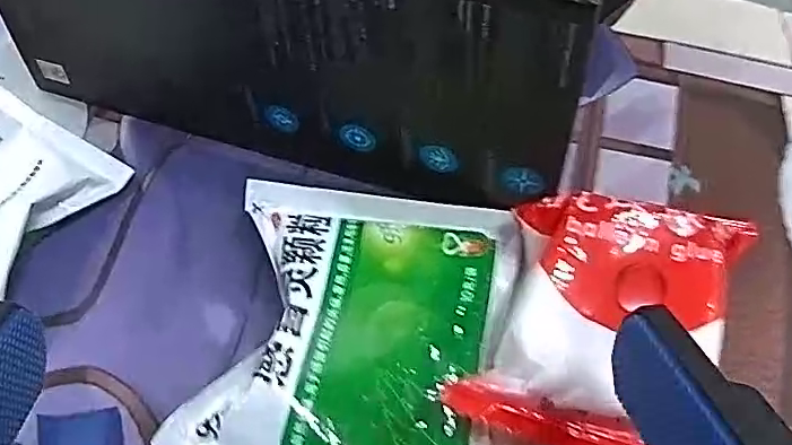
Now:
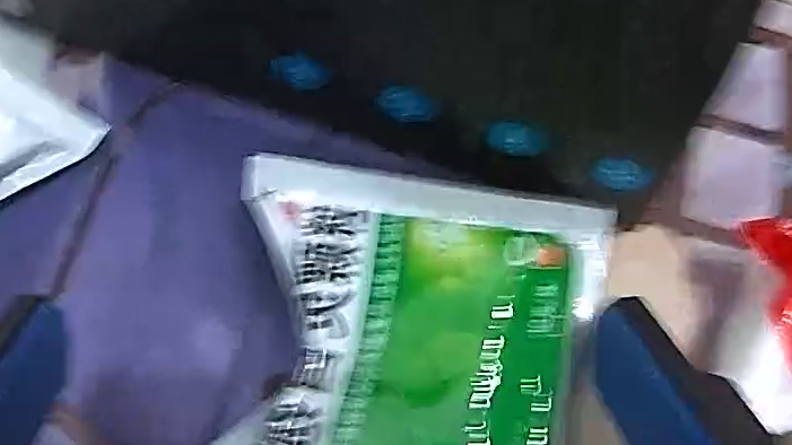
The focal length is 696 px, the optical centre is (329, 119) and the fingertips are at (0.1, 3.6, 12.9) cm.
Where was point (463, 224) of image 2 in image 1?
[406, 225]
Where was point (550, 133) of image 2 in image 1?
[466, 153]
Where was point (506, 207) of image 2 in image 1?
[440, 213]
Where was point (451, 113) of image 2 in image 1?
[393, 141]
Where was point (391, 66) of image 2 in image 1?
[348, 110]
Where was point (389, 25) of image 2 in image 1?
[346, 82]
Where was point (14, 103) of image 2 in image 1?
[61, 149]
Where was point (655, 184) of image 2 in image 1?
[549, 188]
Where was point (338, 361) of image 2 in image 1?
[307, 315]
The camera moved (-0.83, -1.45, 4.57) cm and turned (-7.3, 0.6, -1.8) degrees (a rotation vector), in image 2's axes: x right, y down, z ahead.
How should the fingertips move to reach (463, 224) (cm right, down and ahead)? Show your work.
In image 1: (406, 225)
Lens distortion: small
Without the rotation = (406, 225) rotated by (7.3, -0.6, 1.8) degrees = (396, 138)
Disparity in y = 138 − 224 = -86 px
Pixels from centre = 138 − 119 = 19 px
Depth = (focal length × move down − pixels from centre × move ahead) ÷ disparity = (696 × (-1.45) − 19 × 4.57) ÷ (-86) = (-1009.2 − 86.83) ÷ (-86) = -1096.03 ÷ (-86) = 12.7 cm
Right of the camera = (x − centre x) × depth ÷ focal length = (463 − 329) × 12.7 ÷ 696 = 2.4 cm
Down from the camera = (y − centre y) × depth ÷ focal length = (224 − 119) × 12.7 ÷ 696 = 1.9 cm
From the fingertips = (right, down, depth) − fingertips = (2.4, 1.9, 12.7) − (0.1, 3.6, 12.9) = (2.3, -1.7, -0.2) cm
Between the fingers? maybe
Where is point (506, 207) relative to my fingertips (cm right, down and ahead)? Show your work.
In image 1: (440, 213)
Lens distortion: small
Without the rotation = (440, 213) rotated by (7.3, -0.6, 1.8) degrees = (430, 127)
Disparity in y = 127 − 207 = -80 px
Pixels from centre = 127 − 119 = 8 px
Depth = (focal length × move down − pixels from centre × move ahead) ÷ disparity = (696 × (-1.45) − 8 × 4.57) ÷ (-80) = (-1009.2 − 36.56) ÷ (-80) = -1045.76 ÷ (-80) = 13.1 cm
Right of the camera = (x − centre x) × depth ÷ focal length = (506 − 329) × 13.1 ÷ 696 = 3.3 cm
Down from the camera = (y − centre y) × depth ÷ focal length = (207 − 119) × 13.1 ÷ 696 = 1.7 cm
From the fingertips = (right, down, depth) − fingertips = (3.3, 1.7, 13.1) − (0.1, 3.6, 12.9) = (3.2, -1.9, 0.2) cm
Between the fingers? no
